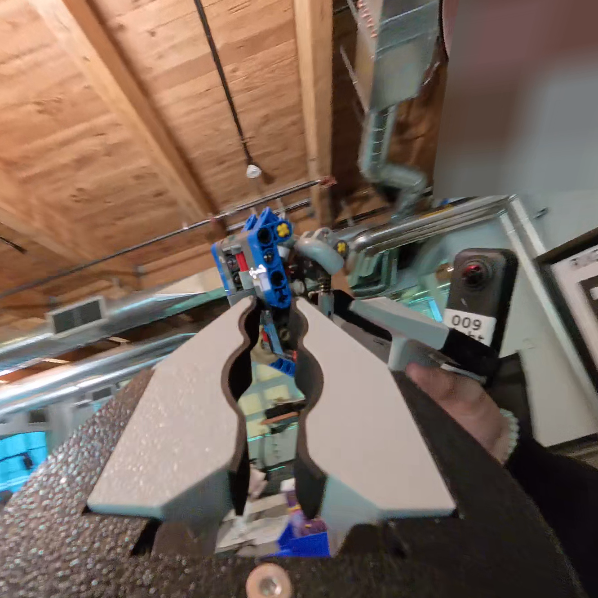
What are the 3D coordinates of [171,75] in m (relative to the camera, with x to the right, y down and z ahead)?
(-0.888, -1.484, 2.595)

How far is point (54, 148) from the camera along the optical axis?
273.4cm

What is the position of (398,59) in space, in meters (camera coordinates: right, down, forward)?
(0.485, -1.194, 2.061)

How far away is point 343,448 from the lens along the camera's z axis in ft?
0.24

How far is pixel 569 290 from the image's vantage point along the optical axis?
2.309 feet

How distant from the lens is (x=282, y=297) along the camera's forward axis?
0.470 feet

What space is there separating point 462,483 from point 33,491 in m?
0.08

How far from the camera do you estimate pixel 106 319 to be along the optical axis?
3.79 m

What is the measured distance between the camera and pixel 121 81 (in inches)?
87.04

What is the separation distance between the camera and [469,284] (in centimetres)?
30.4

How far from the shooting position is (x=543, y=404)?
12.756 feet

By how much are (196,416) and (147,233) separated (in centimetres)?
442.3

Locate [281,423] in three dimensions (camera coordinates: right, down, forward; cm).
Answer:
(-17.6, 110.8, 303.7)

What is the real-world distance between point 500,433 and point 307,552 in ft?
2.23

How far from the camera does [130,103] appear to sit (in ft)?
7.39
